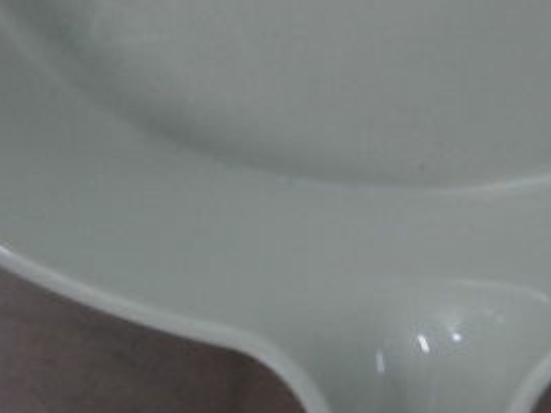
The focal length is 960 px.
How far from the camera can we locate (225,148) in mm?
192

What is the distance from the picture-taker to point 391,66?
0.19 metres

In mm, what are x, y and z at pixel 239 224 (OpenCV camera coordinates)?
(-6, 3, 172)

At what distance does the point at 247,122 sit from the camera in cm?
19.2

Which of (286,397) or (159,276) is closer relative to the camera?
(159,276)

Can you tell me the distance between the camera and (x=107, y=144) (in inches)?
7.26

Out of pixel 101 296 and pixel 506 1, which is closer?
pixel 101 296

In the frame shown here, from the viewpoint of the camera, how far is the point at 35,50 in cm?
19.0

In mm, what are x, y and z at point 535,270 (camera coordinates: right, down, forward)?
(43, 10, 156)

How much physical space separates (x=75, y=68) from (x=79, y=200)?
0.04 m

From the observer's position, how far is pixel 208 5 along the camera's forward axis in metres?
0.19

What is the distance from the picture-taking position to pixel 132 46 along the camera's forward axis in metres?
0.19

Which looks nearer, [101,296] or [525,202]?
[101,296]

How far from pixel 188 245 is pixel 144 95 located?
0.04 meters

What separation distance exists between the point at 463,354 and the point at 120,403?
13.8cm

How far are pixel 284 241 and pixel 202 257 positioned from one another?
1.7cm

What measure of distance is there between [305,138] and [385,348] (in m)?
0.06

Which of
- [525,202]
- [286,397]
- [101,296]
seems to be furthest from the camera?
[286,397]

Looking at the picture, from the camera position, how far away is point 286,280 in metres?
0.16

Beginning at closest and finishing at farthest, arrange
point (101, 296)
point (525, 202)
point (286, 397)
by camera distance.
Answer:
1. point (101, 296)
2. point (525, 202)
3. point (286, 397)

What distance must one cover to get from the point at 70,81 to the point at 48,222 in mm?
46

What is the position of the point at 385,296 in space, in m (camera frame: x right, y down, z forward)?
(0.018, 0.015, 0.154)

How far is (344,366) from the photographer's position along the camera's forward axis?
0.14m
